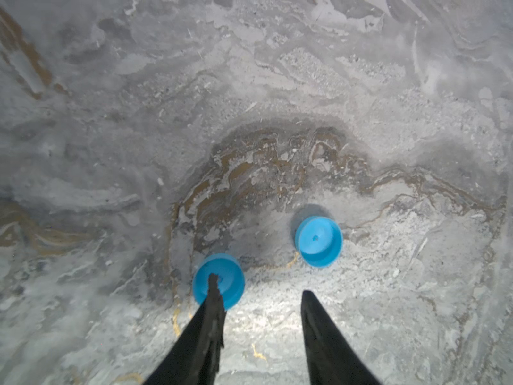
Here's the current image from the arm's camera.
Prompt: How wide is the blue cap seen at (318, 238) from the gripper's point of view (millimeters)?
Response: 26

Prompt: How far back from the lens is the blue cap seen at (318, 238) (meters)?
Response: 0.123

